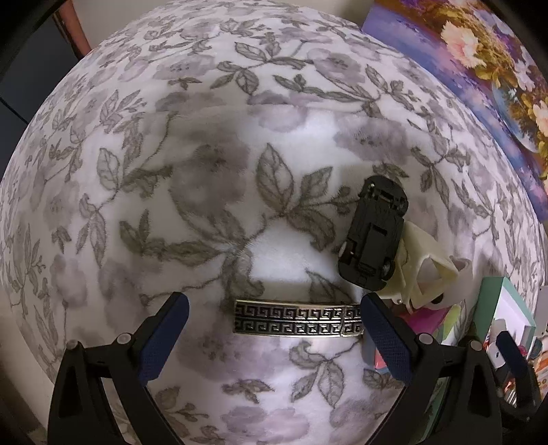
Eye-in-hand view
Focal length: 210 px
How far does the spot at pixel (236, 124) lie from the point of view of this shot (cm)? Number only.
13.9

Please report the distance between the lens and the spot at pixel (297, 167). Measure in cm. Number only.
14.1

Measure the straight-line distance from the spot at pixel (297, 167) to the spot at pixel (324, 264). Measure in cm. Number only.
6.8

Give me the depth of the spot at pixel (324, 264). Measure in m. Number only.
0.132

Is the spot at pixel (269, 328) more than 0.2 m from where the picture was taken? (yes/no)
no

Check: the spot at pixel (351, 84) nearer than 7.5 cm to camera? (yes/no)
no

